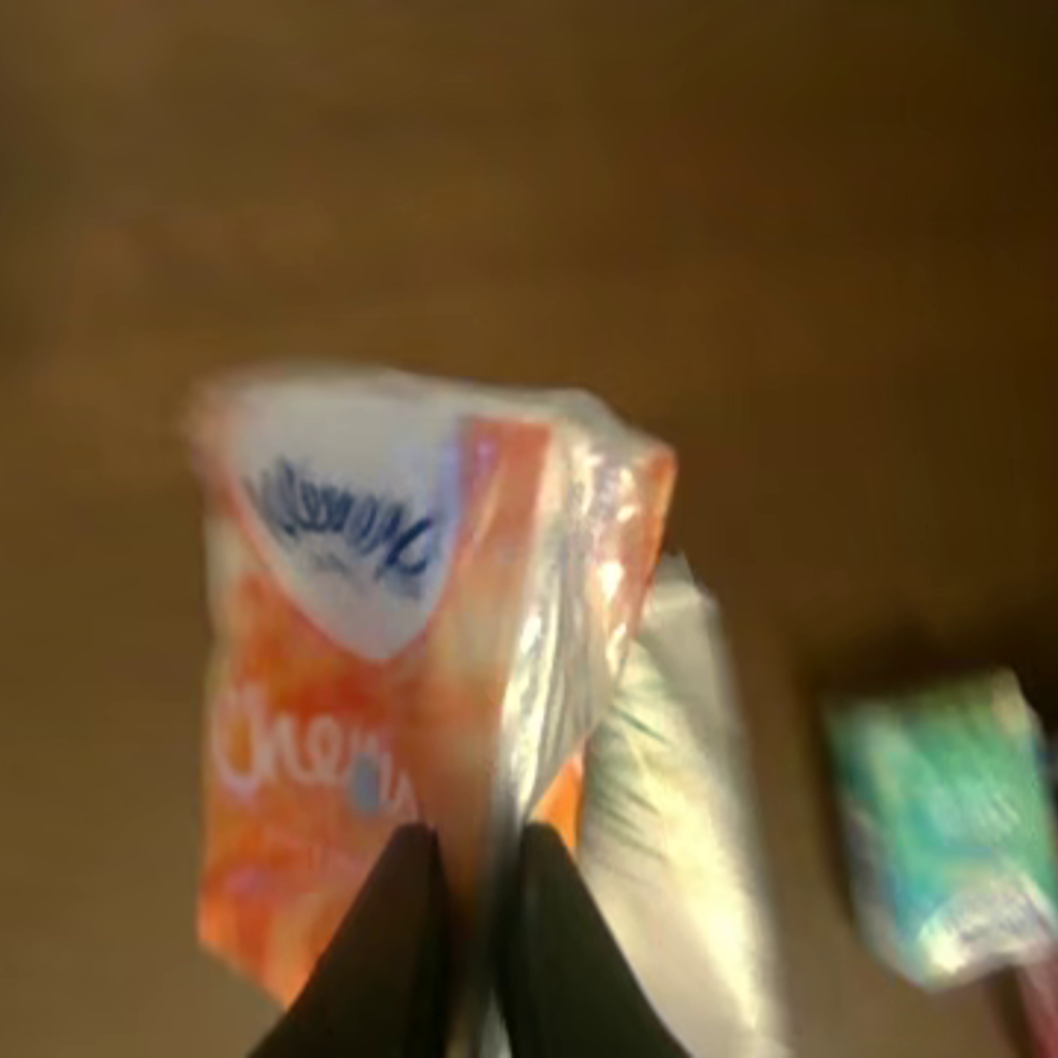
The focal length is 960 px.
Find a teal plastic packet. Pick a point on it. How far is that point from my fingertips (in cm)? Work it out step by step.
Where the fingertips would meet: at (462, 875), depth ≈ 9.5 cm
Teal plastic packet: at (947, 803), depth ≈ 28.8 cm
Ahead = object depth − fingertip depth = 28.8 − 9.5 = 19.3 cm
Right of the fingertips ≈ 14.7 cm
Down from the fingertips ≈ 5.0 cm
Straight-line distance = √(ahead² + right² + down²) = √(19.3² + 14.7² + 5.0²) = 24.8 cm
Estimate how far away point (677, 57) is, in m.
0.314
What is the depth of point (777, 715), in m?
0.294
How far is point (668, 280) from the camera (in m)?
0.303
